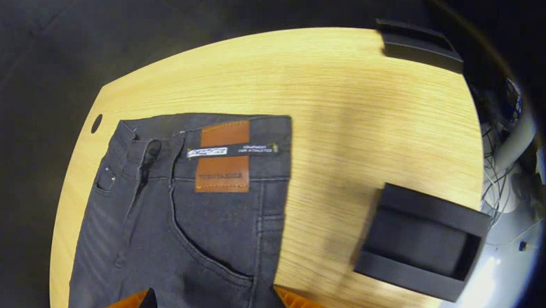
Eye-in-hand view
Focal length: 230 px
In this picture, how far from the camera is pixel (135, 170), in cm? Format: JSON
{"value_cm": 22.8}

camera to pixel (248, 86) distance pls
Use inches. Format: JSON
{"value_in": 8.3}

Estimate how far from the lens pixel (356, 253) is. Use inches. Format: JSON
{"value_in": 4.7}

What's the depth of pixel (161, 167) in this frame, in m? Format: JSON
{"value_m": 0.209}

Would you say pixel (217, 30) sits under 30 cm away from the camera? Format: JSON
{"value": false}

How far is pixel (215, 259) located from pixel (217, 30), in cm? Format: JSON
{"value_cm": 64.4}

